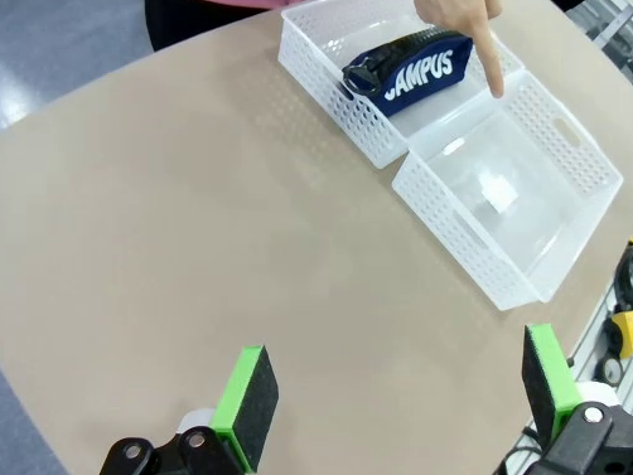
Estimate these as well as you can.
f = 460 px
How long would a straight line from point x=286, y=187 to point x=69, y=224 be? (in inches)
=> Roughly 8.8 in.
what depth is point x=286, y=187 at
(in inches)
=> Around 18.6 in.
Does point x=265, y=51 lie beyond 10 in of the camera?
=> Yes.
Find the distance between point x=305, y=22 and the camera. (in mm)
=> I'd say 514 mm.
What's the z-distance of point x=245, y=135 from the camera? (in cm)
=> Close to 48.5 cm.
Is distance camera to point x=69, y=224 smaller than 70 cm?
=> Yes.
